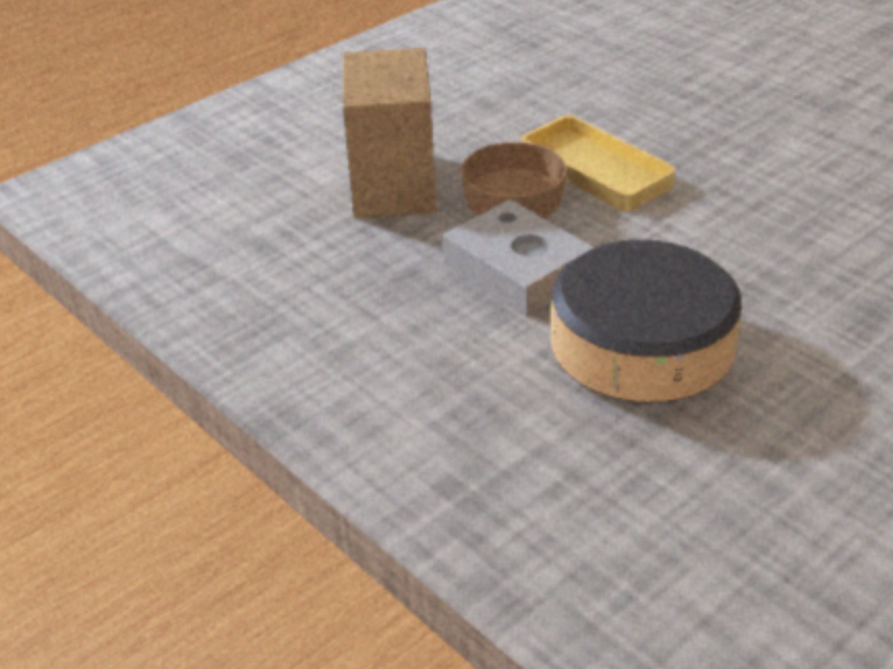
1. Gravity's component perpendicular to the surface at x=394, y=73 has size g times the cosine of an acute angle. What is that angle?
0°
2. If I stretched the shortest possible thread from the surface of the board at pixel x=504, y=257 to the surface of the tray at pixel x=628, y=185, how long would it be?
2.1 in
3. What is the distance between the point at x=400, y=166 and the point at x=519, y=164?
3.1 in
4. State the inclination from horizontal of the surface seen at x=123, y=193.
0°
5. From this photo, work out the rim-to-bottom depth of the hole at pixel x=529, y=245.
0.2 in
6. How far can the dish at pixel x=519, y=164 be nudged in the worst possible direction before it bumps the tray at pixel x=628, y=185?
0.2 in
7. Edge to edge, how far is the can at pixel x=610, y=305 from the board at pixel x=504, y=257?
0.5 in
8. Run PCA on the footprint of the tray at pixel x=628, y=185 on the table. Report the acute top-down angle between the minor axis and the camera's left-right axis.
39°
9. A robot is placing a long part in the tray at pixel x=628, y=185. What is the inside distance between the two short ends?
3.2 in
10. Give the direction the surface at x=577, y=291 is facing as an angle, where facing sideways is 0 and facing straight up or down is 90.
90°
